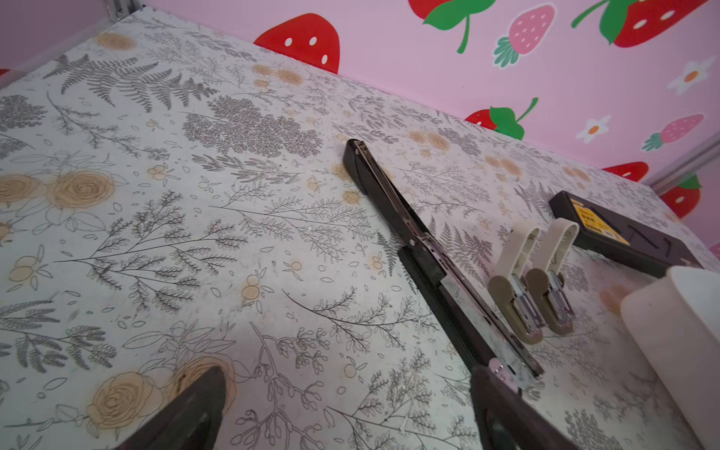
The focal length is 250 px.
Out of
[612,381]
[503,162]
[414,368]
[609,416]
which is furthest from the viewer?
[503,162]

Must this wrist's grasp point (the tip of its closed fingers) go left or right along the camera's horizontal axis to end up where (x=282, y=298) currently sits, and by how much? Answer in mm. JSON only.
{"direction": "left", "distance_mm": 53}

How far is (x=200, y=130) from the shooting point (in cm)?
27.8

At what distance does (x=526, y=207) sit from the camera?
1.282 ft

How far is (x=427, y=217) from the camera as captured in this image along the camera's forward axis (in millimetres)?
310

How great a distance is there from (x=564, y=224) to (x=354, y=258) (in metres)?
0.223

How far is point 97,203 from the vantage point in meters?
0.201

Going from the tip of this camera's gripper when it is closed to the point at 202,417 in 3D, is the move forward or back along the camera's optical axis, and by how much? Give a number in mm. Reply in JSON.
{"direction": "back", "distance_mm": 17}

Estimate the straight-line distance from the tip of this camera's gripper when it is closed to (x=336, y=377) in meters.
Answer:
0.099

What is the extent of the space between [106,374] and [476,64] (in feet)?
2.070

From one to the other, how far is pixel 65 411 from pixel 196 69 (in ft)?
1.194

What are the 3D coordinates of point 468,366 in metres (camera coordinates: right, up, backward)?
(0.102, -0.105, -0.215)

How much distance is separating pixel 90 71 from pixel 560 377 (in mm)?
571

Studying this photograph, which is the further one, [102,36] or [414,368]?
[102,36]

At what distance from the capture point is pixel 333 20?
0.432 m

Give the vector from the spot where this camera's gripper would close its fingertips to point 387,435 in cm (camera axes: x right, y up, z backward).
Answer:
(2.7, -7.6, -7.7)

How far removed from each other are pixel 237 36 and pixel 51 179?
0.387 m

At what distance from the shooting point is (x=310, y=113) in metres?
0.359

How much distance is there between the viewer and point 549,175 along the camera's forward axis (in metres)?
0.480

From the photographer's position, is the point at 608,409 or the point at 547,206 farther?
the point at 547,206

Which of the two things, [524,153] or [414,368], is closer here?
[414,368]

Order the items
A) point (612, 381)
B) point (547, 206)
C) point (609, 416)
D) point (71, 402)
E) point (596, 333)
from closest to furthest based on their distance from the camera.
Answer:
point (71, 402), point (609, 416), point (612, 381), point (596, 333), point (547, 206)

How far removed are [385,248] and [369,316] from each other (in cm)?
7.3

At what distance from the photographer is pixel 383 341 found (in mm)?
207

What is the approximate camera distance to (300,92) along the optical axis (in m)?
0.380

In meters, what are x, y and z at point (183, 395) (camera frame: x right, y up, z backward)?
(-0.050, -0.045, -0.076)

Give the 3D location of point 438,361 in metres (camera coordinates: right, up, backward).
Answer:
(0.074, -0.099, -0.211)
